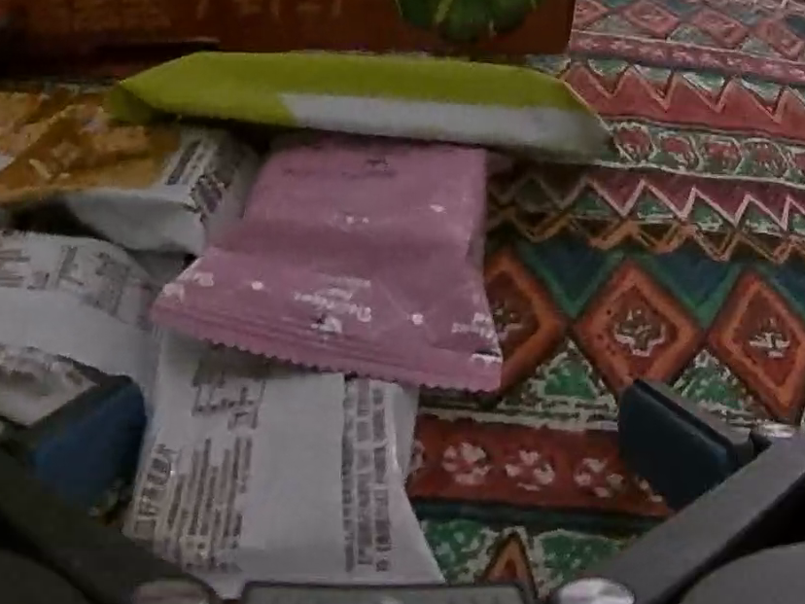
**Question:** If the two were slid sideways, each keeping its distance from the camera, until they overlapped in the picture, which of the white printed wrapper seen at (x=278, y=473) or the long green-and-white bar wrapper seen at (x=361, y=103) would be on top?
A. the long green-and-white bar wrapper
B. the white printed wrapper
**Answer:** B

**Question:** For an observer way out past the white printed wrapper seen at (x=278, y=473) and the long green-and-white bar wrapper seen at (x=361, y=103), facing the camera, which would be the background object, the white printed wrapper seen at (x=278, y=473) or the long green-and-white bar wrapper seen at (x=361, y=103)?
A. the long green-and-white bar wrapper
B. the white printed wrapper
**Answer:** B

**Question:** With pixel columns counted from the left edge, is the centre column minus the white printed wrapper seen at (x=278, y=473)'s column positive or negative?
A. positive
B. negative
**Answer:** A

